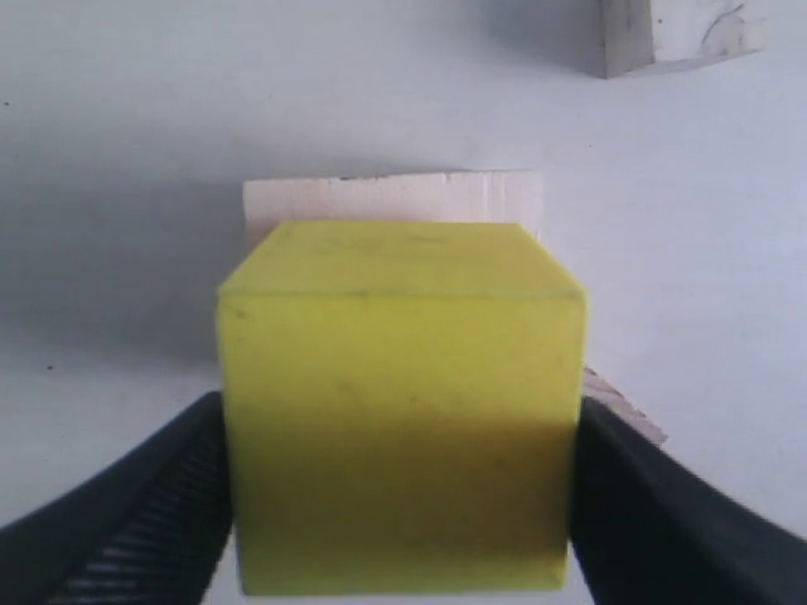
For a straight-on approach to the small cube seen at (401, 358), shift the end effector 0.2 cm to the left and 2.6 cm up.
The camera is separated from the small cube seen at (401, 358) by 9.5 cm.
